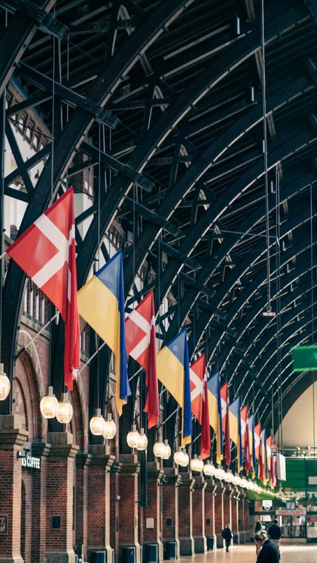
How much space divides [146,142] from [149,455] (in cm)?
1712

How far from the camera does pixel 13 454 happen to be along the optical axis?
22549 mm

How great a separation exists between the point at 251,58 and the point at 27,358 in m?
10.9

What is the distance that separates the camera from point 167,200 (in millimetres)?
31272

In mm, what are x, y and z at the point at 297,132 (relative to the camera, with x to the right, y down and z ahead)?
(4746, -5108, 36627)

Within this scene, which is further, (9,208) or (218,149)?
(218,149)

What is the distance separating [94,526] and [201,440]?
4.13 metres

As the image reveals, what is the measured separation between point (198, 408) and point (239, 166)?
8394 millimetres

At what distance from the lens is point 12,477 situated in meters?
22.6

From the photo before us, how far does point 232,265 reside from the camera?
45078 millimetres

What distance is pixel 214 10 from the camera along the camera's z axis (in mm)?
26881

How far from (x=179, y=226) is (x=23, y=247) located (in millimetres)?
22602

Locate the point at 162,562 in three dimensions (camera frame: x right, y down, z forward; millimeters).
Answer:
(167, 10753, 41086)

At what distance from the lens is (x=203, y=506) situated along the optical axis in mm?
54164

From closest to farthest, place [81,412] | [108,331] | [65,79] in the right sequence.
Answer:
[108,331] → [65,79] → [81,412]

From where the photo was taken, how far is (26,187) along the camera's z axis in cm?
2273

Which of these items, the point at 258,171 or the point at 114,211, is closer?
the point at 114,211

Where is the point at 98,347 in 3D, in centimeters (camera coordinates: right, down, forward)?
(-176, 192, 3120)

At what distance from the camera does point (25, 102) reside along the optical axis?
74.5 ft

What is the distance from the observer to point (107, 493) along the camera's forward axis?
1268 inches

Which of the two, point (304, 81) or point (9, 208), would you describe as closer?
point (9, 208)

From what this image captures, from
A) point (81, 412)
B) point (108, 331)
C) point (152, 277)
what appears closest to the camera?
point (108, 331)

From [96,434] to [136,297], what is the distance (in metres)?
7.91
